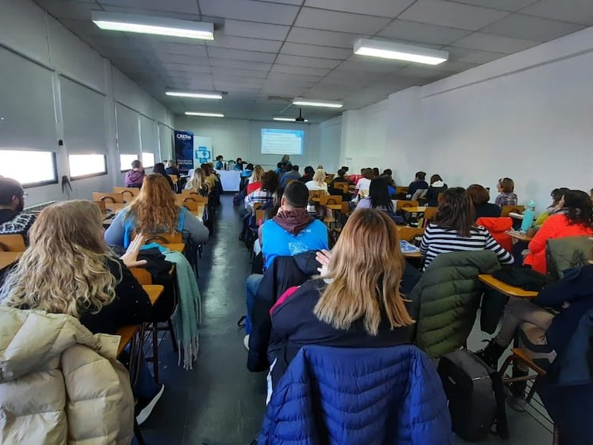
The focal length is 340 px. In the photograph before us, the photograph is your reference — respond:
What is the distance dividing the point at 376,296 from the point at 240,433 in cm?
131

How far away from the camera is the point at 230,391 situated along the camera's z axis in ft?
7.33

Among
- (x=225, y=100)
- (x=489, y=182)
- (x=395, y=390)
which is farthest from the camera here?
(x=225, y=100)

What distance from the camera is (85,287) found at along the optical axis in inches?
51.4

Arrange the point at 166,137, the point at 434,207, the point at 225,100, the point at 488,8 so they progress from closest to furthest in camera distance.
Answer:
1. the point at 488,8
2. the point at 434,207
3. the point at 225,100
4. the point at 166,137

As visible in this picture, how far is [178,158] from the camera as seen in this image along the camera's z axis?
1381 centimetres

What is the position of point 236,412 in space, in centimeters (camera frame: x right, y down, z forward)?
(-35, 113, 205)

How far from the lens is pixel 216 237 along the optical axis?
6.15m

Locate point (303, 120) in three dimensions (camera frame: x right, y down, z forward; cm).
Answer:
(28, -395, 1332)

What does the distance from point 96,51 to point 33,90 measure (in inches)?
88.5

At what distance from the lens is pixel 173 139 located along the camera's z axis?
48.2 feet

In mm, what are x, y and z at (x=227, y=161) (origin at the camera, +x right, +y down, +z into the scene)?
(-3133, -2794, 15765)

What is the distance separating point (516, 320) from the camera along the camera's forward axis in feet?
6.80

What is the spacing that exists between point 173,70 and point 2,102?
3964 mm

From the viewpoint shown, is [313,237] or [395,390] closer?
[395,390]

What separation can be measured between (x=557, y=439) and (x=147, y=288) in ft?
7.38

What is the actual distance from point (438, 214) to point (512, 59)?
474 centimetres

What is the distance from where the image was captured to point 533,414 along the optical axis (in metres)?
2.05

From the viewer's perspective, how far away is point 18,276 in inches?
50.9

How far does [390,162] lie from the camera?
9368mm

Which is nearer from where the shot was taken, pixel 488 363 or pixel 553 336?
pixel 553 336

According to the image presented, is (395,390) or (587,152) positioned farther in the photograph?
(587,152)

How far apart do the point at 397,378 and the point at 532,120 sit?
18.8 feet
